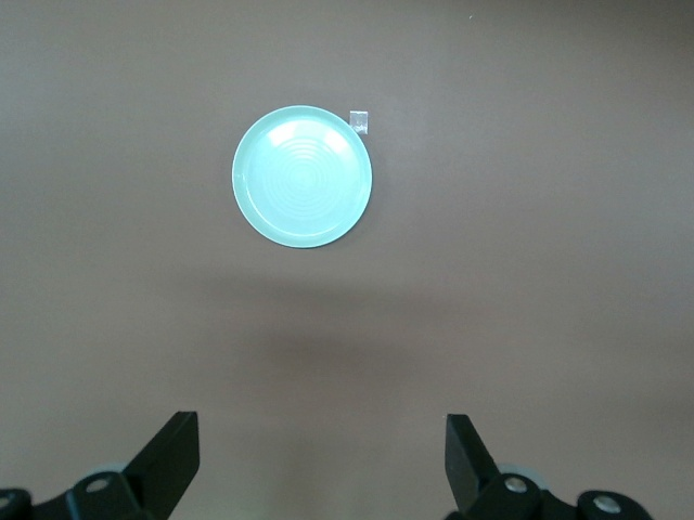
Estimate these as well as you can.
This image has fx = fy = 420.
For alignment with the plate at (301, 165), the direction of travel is left.
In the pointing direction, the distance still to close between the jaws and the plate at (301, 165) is 41 centimeters.
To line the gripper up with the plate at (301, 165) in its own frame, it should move 6 centimeters left and 16 centimeters up.
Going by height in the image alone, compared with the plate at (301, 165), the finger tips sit lower.
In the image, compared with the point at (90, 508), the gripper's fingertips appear higher.
